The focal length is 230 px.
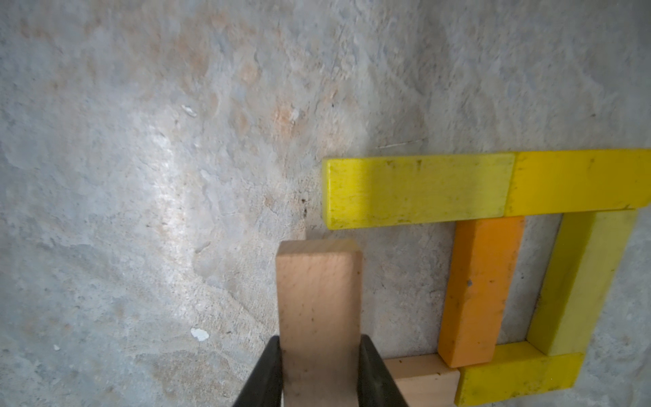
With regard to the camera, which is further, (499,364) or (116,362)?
(499,364)

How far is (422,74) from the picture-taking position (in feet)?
0.36

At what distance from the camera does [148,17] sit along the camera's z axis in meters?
0.09

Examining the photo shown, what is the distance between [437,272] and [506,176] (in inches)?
2.34

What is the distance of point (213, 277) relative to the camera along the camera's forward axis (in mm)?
118

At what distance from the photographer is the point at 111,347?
0.387 feet

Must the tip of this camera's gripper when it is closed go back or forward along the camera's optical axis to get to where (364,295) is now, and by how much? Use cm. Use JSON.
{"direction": "forward", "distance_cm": 3.9}

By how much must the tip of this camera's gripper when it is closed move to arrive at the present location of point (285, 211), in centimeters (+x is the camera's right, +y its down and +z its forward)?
(-1.6, -5.2, 2.0)

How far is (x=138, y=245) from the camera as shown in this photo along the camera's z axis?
4.26 inches

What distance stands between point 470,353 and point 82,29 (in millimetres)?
237

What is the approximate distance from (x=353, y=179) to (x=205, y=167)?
0.220 feet

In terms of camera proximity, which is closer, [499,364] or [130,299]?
[130,299]

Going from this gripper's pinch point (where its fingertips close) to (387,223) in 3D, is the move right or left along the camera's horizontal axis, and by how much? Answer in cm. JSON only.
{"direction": "right", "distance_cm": 3.4}

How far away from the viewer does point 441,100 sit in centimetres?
11.3

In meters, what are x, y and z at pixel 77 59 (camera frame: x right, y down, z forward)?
(-0.092, -0.056, 0.088)

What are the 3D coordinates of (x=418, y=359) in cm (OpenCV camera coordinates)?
(6.7, 8.6, 14.7)

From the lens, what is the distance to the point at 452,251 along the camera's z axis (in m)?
0.14

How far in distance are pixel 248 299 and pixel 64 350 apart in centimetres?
9.3

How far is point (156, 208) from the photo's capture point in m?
0.10

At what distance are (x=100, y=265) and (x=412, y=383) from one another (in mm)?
177

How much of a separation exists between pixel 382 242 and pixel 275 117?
82 mm

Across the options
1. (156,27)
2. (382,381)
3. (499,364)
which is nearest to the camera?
(382,381)

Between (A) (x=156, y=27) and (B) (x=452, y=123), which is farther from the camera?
(B) (x=452, y=123)

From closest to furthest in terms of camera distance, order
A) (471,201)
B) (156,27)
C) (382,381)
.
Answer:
(382,381)
(156,27)
(471,201)

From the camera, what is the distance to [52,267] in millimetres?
105

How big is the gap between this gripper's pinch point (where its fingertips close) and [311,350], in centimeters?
1.3

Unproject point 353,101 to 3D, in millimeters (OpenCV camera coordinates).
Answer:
(18, -50, 108)
